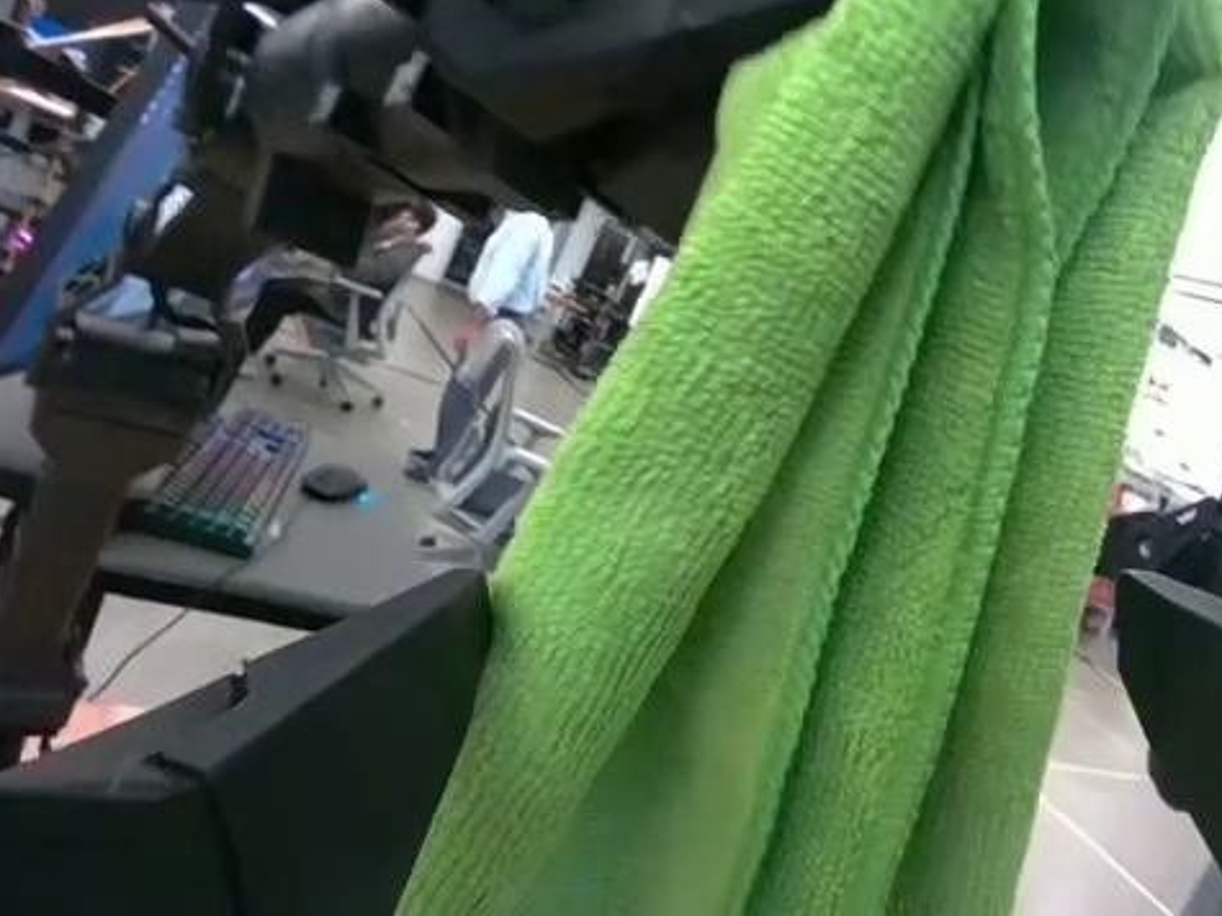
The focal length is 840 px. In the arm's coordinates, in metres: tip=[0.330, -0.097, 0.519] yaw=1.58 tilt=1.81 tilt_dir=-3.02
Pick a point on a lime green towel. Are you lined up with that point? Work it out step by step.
Lime green towel: pixel (850, 508)
Spot straight below the gripper: (804, 606)
Offset right in the image ≈ 0.001 m
Offset up in the image ≈ 0.002 m
Image right, in the arm's axes = (cos(yaw), sin(yaw)) = (cos(1.58), sin(1.58)) = (-0.009, 1.000)
Image up, in the arm's axes = (-sin(yaw), cos(yaw)) = (-1.000, -0.009)
Move = offset right × image right + offset up × image up = 0.001 × (-0.009, 1.000) + 0.002 × (-1.000, -0.009) = (-0.002, 0.001) m
Target = tip + move = (0.330, -0.097) + (-0.002, 0.001) = (0.328, -0.096) m
Distance to move = √((-0.002)² + 0.001²) = 0.002 m
Lined up (within 0.02 m)? 0.002 < 0.02, so yes
